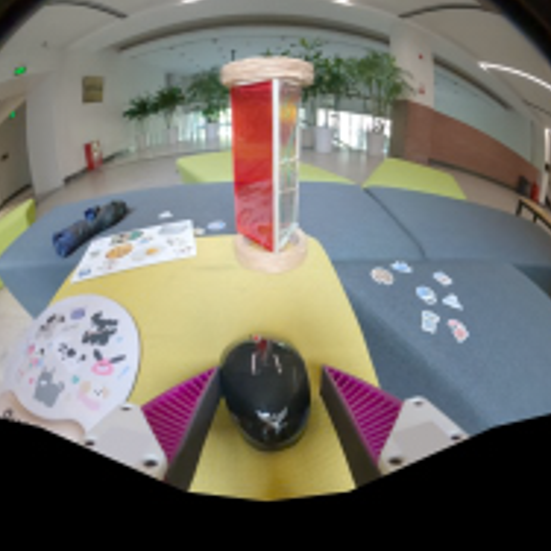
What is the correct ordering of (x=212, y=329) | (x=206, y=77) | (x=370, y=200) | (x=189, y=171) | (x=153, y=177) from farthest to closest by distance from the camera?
(x=206, y=77)
(x=153, y=177)
(x=189, y=171)
(x=370, y=200)
(x=212, y=329)

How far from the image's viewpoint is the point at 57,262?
0.446m

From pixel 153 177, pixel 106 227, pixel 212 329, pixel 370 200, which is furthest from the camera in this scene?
pixel 153 177

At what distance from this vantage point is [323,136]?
140.06 inches

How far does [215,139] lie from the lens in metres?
5.118

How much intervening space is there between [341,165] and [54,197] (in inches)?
165.27

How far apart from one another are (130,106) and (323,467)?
7033 mm

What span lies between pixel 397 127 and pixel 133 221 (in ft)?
16.468

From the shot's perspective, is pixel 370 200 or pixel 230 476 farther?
pixel 370 200

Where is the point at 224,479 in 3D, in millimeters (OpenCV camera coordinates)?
(-34, 141, 131)

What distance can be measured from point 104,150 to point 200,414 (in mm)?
6060

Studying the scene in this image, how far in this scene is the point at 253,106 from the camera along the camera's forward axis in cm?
22.8

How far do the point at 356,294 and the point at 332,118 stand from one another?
482.4 cm

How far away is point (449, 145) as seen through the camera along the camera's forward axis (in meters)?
4.042

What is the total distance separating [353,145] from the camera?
14.283 feet

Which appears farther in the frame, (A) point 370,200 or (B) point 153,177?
(B) point 153,177

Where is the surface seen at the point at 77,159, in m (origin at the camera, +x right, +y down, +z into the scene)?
(-3.715, -2.165, 3.332)

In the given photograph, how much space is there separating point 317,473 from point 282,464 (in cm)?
2.6

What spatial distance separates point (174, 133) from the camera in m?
5.104

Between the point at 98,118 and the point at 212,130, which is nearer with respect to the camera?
the point at 98,118

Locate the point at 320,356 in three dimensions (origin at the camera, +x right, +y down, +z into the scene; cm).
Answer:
(4.2, 7.4, 22.6)

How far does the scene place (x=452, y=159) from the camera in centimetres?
423.9

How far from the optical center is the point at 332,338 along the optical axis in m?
0.244
